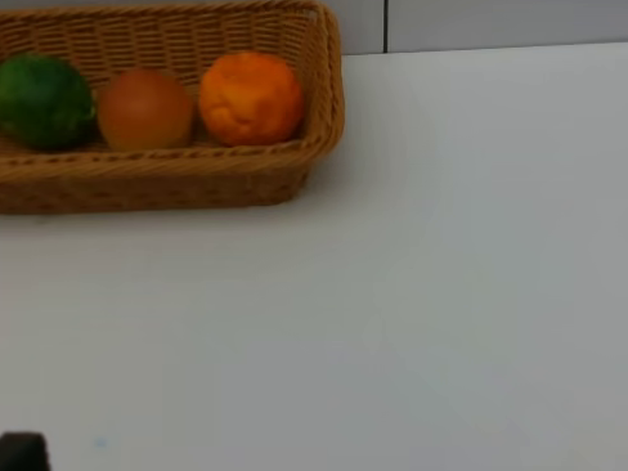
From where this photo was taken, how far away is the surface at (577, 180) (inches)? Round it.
about 22 inches
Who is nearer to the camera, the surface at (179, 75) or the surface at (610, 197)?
the surface at (610, 197)
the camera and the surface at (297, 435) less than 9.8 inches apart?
no
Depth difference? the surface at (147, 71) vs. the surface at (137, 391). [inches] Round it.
about 5 inches
